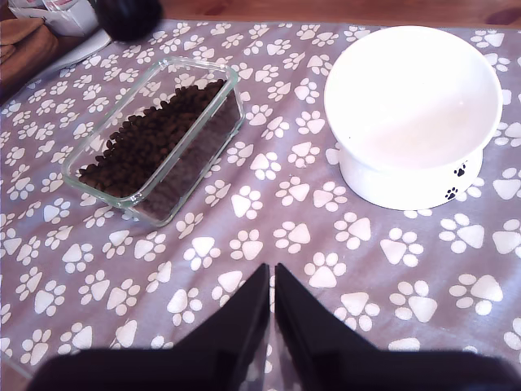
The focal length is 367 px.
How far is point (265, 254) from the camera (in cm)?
32.4
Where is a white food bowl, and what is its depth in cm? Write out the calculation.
Pixel: (415, 107)
Endpoints: (394, 28), (440, 204)
Apparent span = sqrt((440 - 394)**2 + (204 - 28)**2) = 182 px
Real span ~ 14.9 cm
Distance = focal length * real span / apparent span = 367 * 14.9 / 182 = 30.0 cm
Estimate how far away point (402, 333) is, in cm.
25.9
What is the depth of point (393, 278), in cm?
28.2
